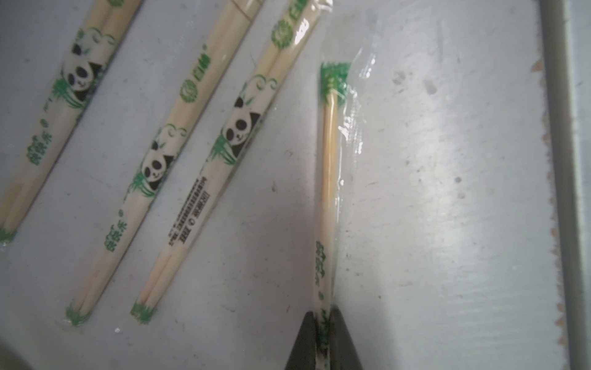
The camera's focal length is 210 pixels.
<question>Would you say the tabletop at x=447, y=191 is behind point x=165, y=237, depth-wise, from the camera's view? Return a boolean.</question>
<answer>false</answer>
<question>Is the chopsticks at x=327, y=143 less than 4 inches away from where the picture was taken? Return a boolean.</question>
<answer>true</answer>
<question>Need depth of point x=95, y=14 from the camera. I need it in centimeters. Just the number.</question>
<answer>7.7</answer>
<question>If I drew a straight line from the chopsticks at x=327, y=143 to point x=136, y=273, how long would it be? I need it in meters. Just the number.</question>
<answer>0.115</answer>
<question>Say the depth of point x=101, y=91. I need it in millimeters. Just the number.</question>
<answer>88</answer>
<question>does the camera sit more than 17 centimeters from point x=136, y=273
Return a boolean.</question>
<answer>false</answer>
